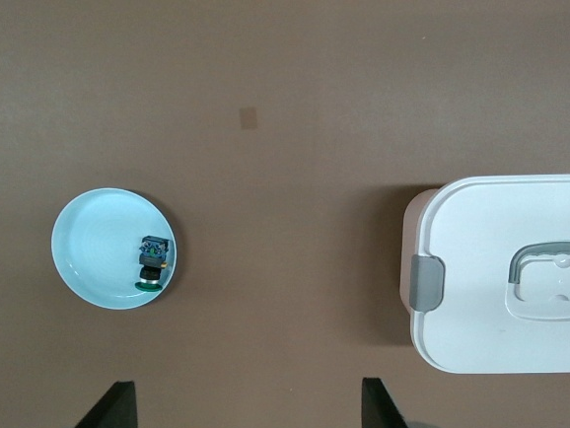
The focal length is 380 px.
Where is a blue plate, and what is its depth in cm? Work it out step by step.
Position in the image: (100, 231)
Edge pixels: (113, 188), (113, 309)
Size in the image = 309 - 188 = 121 px
Actual size: about 18.3 cm
Depth = focal length * actual size / size in the image = 380 * 18.3 / 121 = 57.5 cm
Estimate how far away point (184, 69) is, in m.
0.529
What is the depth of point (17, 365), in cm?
62.3
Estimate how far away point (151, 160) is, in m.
0.555
